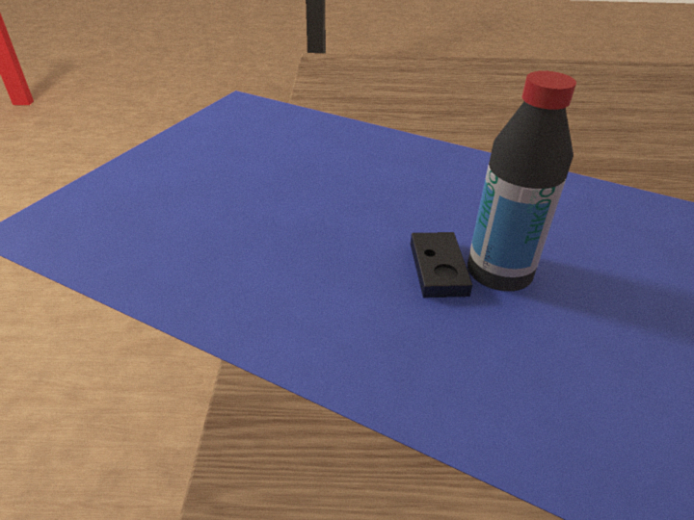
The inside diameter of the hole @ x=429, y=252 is 0.009 m.
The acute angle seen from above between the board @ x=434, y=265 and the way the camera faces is 4 deg.
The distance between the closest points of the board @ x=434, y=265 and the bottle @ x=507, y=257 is 0.006 m.
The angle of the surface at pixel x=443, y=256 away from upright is 90 deg.
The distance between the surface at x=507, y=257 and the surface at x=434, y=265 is 0.056 m.
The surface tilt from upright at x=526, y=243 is 0 deg.
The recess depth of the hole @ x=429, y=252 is 0.007 m.
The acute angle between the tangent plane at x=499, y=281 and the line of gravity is 0 deg.
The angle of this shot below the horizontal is 40 deg.
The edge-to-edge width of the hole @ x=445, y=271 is 0.018 m.
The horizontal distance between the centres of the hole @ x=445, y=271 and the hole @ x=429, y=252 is 0.025 m.
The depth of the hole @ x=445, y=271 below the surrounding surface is 0.003 m.
